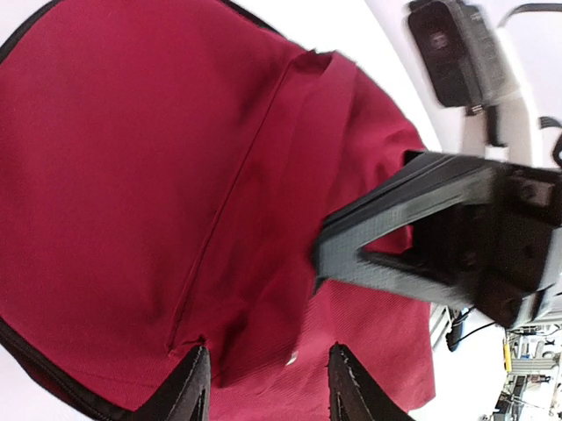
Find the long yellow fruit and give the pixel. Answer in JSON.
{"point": null}
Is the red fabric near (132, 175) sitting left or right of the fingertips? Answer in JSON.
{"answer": "left"}
